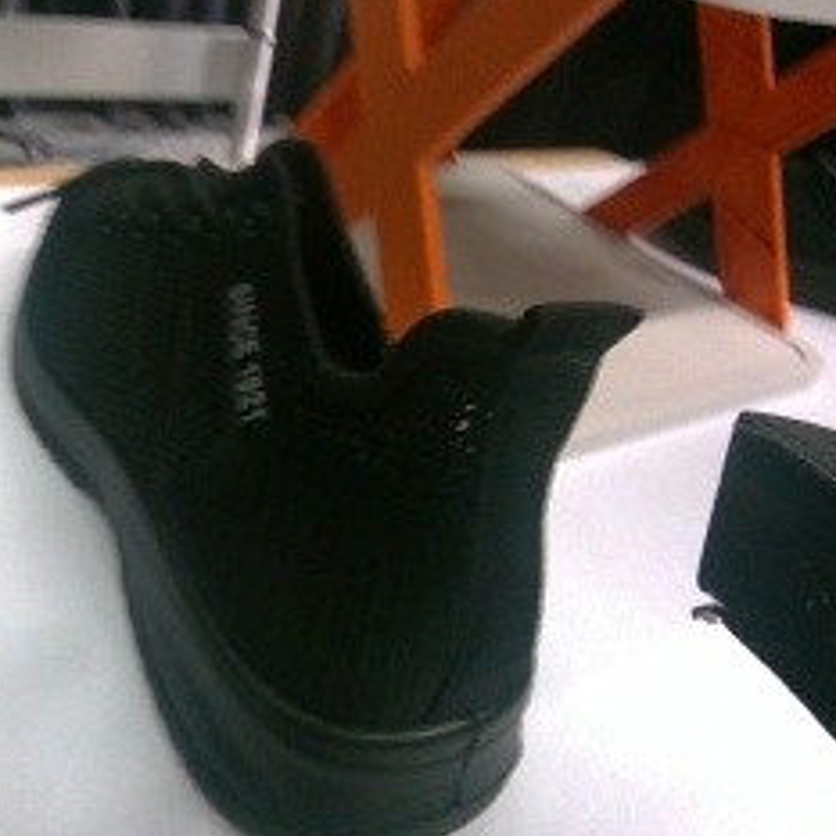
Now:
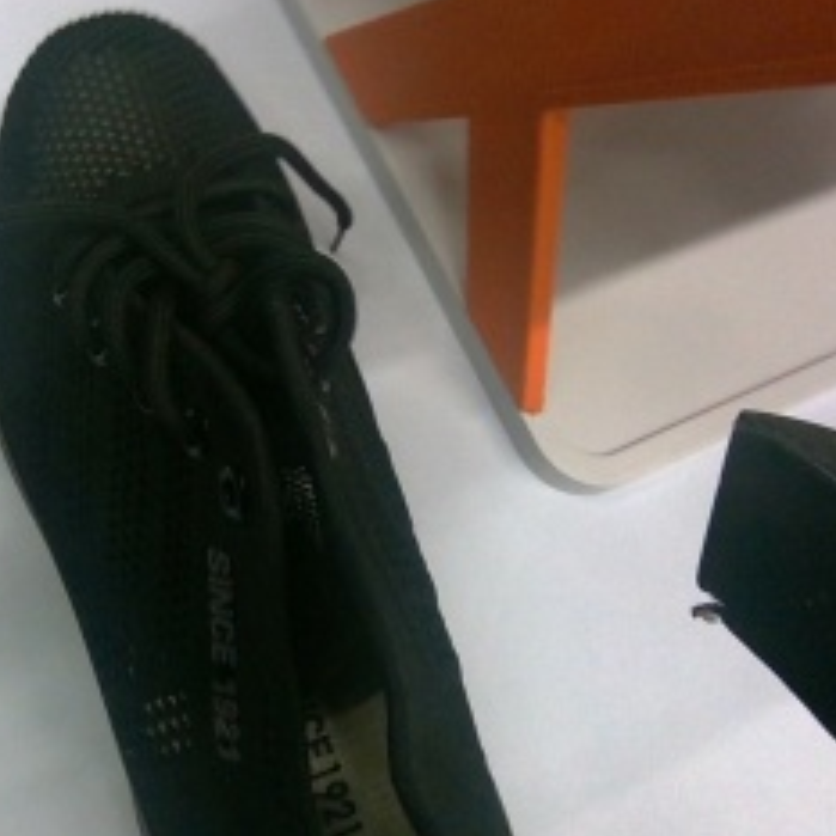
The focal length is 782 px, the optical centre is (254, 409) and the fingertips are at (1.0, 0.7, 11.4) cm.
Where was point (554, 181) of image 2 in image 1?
[435, 231]
